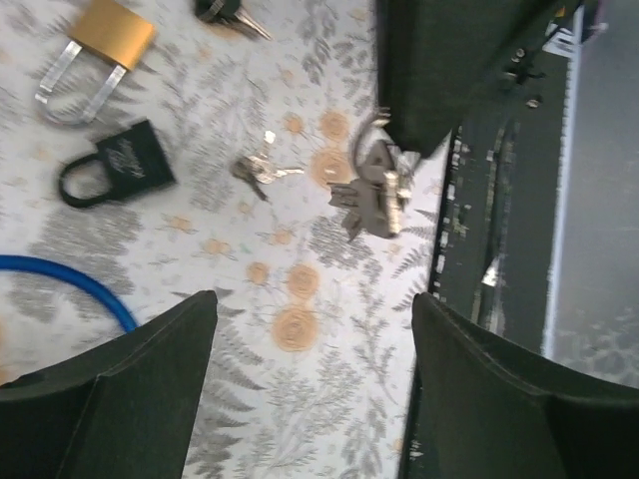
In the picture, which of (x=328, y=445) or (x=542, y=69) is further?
(x=542, y=69)

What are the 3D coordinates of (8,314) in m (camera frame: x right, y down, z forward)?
(-0.239, 0.058, 0.326)

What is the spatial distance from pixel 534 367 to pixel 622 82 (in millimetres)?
534

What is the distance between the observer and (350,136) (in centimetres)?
40.3

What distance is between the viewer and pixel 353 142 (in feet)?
1.318

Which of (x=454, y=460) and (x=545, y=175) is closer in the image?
(x=454, y=460)

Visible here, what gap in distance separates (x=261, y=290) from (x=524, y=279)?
0.255 m

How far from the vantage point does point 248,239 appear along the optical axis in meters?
0.371

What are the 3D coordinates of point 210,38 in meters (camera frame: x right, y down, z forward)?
(-0.099, -0.182, 0.388)

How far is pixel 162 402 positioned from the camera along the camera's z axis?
9.8 cm

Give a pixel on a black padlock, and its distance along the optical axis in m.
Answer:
(133, 161), 0.334 m

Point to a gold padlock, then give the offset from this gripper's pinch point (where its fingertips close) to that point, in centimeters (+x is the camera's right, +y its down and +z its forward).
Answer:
(108, 30), offset (-17.4, -19.4, 20.7)

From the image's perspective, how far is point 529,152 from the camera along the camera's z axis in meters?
0.438

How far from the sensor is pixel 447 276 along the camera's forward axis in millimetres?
403

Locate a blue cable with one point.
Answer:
(15,263)

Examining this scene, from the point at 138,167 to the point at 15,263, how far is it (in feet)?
0.388

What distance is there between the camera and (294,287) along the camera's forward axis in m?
0.373

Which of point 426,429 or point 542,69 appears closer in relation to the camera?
point 426,429

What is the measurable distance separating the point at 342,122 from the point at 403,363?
22.9 centimetres

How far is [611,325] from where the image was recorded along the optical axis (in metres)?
0.431
